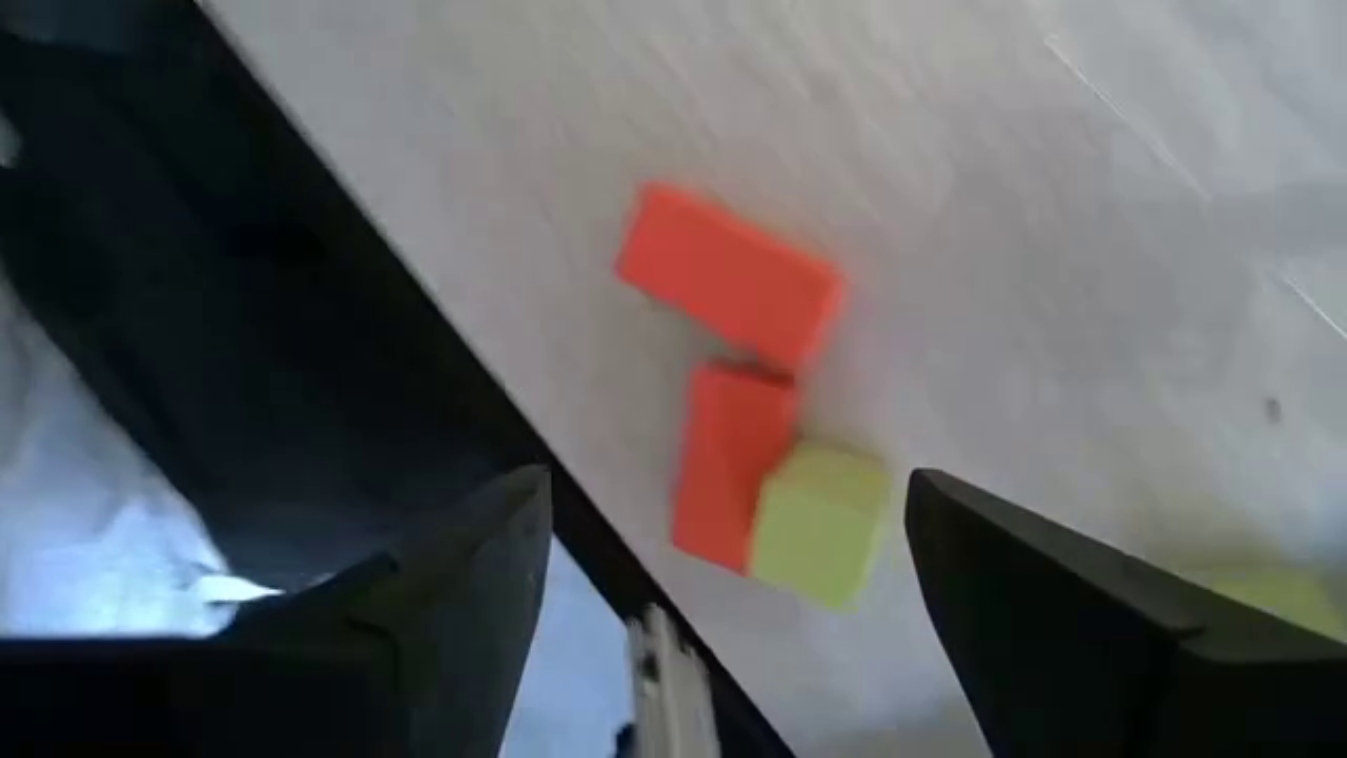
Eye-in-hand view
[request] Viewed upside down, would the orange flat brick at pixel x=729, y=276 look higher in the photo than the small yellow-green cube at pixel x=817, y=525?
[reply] No
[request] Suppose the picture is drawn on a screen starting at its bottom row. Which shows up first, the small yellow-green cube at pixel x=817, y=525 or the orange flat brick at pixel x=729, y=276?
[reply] The small yellow-green cube
